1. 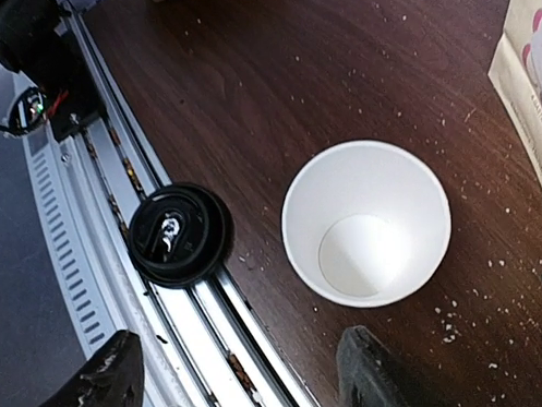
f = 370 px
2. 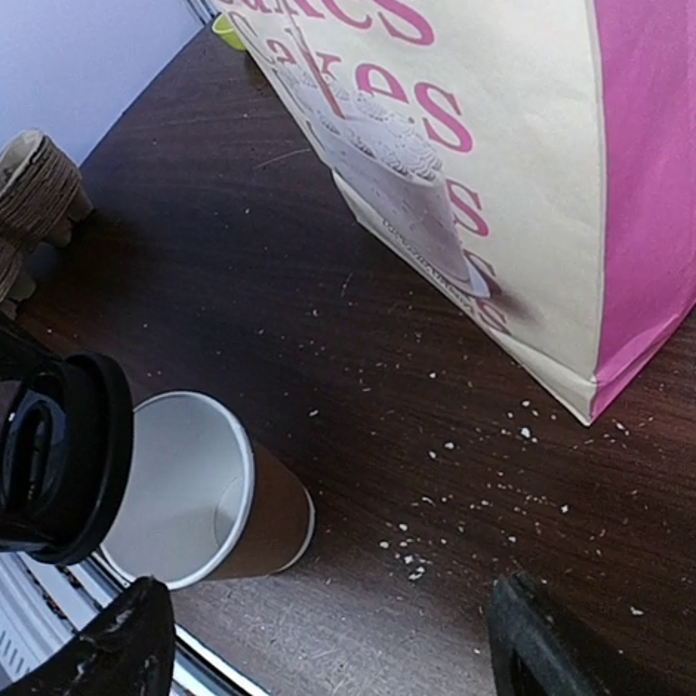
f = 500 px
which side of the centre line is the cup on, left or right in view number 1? right
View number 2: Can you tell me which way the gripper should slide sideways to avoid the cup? right
